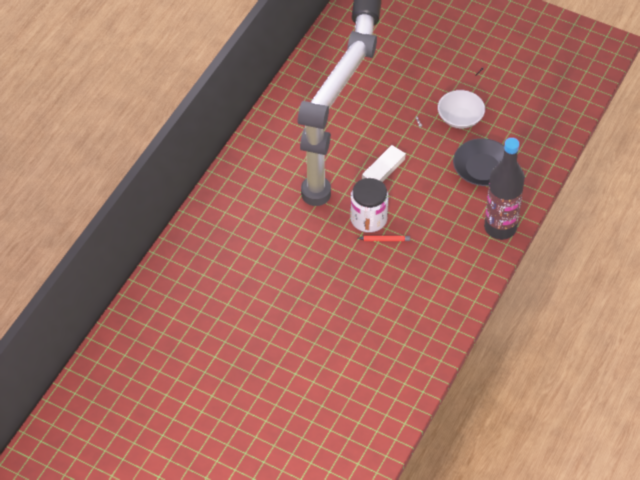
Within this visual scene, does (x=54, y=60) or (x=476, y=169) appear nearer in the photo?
(x=476, y=169)

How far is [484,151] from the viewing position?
3.964m

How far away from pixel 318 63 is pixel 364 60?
0.375ft

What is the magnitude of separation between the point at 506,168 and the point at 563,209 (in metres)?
1.278

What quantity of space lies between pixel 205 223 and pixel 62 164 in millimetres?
1260

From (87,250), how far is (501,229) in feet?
3.076

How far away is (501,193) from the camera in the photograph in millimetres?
3685

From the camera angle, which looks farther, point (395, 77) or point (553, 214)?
point (553, 214)

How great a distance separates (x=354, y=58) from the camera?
3.775m

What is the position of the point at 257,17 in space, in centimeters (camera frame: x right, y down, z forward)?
(-14.5, -51.7, 389.6)

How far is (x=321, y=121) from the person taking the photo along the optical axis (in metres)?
3.617

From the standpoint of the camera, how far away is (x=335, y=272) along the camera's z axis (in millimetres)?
3770

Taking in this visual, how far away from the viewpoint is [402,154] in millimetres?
3942

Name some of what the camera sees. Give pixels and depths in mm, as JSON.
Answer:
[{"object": "bottle", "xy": [505, 194], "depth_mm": 3684}, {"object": "block", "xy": [385, 164], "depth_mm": 3925}]

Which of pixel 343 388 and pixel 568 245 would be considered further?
pixel 568 245

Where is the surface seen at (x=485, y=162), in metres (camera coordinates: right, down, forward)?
(0.390, -0.183, 3.948)

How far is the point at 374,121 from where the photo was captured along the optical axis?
13.217 feet

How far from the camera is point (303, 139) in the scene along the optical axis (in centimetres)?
371.6
